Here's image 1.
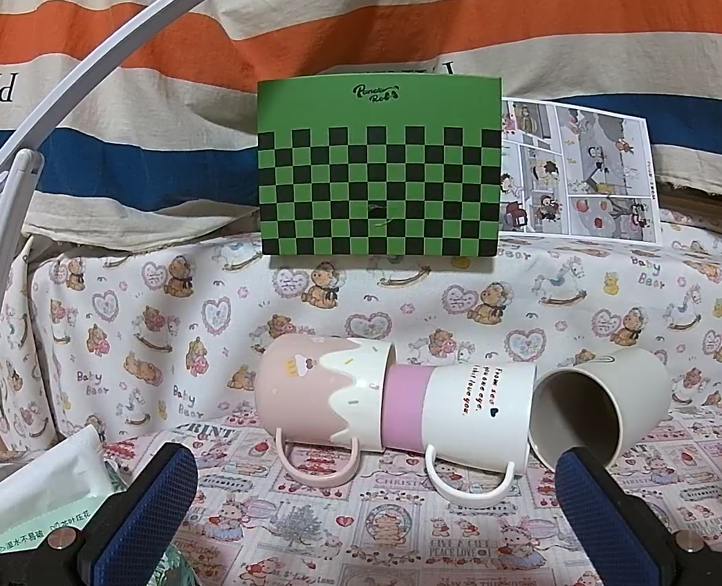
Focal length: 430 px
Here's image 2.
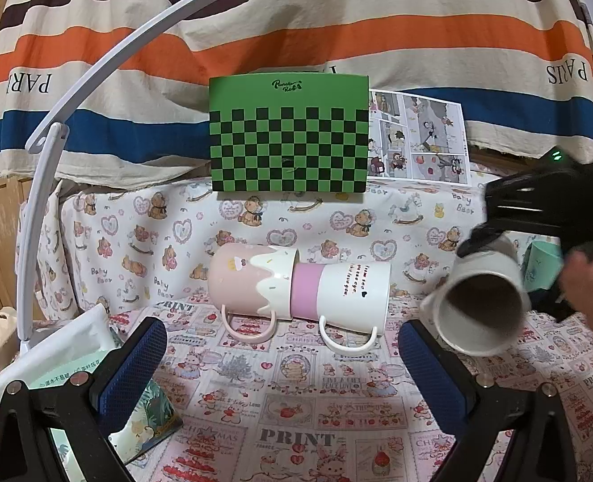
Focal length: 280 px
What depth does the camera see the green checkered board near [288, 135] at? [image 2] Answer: 26.9 centimeters
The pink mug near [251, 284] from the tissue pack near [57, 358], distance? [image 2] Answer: 19.1 centimeters
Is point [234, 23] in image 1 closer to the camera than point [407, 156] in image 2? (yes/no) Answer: yes
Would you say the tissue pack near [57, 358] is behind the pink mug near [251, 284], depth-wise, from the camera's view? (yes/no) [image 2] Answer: no
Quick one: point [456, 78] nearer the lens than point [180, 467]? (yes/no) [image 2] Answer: no
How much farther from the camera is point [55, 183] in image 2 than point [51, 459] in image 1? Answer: 15.6 centimeters
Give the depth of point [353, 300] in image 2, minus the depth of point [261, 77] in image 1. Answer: -8.9 centimeters
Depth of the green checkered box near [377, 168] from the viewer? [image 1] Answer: 28.0 centimeters
